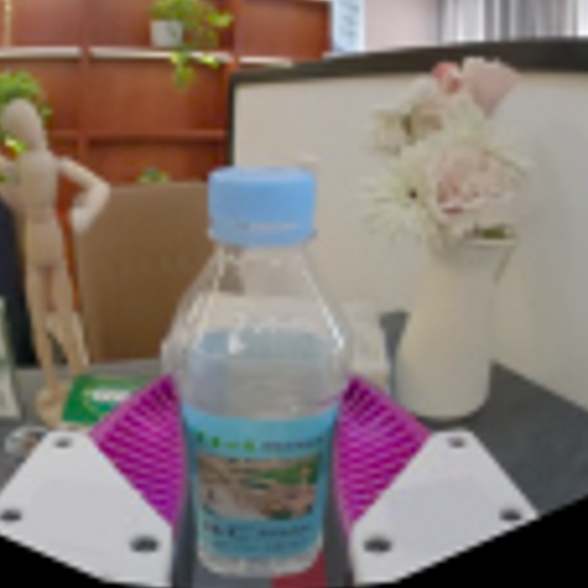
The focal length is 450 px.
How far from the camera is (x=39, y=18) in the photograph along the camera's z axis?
5.704 ft

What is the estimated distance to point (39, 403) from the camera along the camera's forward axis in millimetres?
413

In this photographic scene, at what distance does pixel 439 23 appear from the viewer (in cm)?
253.3

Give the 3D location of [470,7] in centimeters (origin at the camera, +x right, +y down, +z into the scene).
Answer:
(116.6, -168.9, 226.4)

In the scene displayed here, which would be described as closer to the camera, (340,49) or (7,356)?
(7,356)

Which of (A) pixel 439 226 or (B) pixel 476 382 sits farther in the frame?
(B) pixel 476 382

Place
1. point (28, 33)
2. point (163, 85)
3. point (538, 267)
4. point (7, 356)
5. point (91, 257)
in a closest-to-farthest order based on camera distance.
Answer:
point (7, 356), point (538, 267), point (91, 257), point (28, 33), point (163, 85)

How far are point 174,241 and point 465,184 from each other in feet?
2.744

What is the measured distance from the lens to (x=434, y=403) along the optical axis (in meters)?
0.469

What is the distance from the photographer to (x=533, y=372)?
536mm

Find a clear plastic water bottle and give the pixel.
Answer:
(262, 387)

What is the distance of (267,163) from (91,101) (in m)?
1.494

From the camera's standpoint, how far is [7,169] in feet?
1.060

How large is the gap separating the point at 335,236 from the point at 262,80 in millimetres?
495

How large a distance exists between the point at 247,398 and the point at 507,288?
0.544 meters

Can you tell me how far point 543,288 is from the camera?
510mm

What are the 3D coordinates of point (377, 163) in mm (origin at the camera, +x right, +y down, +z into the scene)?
(149, -222, 765)

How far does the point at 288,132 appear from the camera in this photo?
1015 millimetres
